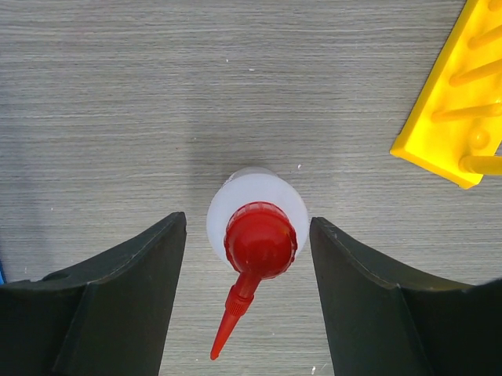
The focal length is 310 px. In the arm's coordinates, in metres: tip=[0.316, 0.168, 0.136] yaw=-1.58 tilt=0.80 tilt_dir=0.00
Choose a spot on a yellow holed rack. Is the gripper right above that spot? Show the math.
Yellow holed rack: pixel (450, 136)
Where the gripper would land: (246, 224)
Gap right in the picture ≈ 0.167 m
Gap up in the picture ≈ 0.055 m
Picture right, in the arm's axes = (cos(yaw), sin(yaw)) = (cos(-1.58), sin(-1.58)) = (-0.009, -1.000)
Picture up, in the arm's axes = (-sin(yaw), cos(yaw)) = (1.000, -0.009)
Move = gap right × picture right + gap up × picture up = 0.167 × (-0.009, -1.000) + 0.055 × (1.000, -0.009) = (0.053, -0.167) m
New position = tip + move = (0.316, 0.168) + (0.053, -0.167) = (0.369, 0.001) m
Distance to move = √(0.053² + (-0.167)²) = 0.175 m
Lined up (within 0.02 m)? 0.175 ≥ 0.02, so no
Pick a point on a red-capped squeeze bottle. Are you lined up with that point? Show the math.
Red-capped squeeze bottle: pixel (256, 215)
Where the gripper would land: (246, 224)
Gap right in the picture ≈ 0.005 m
Gap up in the picture ≈ 0.008 m
Picture right, in the arm's axes = (cos(yaw), sin(yaw)) = (cos(-1.58), sin(-1.58)) = (-0.009, -1.000)
Picture up, in the arm's axes = (-sin(yaw), cos(yaw)) = (1.000, -0.009)
Move = gap right × picture right + gap up × picture up = 0.005 × (-0.009, -1.000) + 0.008 × (1.000, -0.009) = (0.008, -0.005) m
New position = tip + move = (0.316, 0.168) + (0.008, -0.005) = (0.324, 0.163) m
Distance to move = √(0.008² + (-0.005)²) = 0.009 m
Lined up (within 0.02 m)? 0.009 < 0.02, so yes
